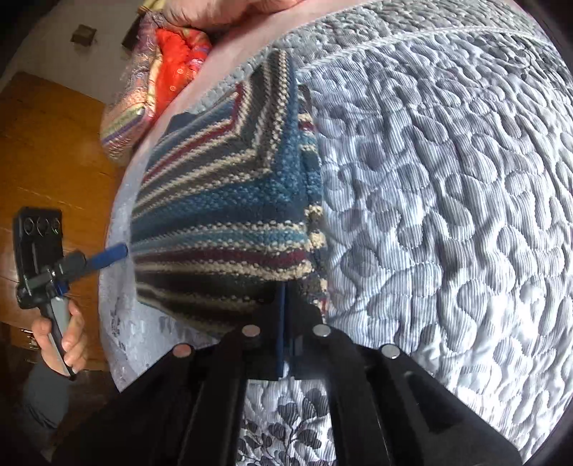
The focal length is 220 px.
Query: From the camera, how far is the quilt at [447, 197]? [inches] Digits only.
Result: 4.2
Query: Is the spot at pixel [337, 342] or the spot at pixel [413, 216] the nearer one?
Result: spot at pixel [337, 342]
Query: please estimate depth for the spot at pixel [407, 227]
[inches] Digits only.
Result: 4.7
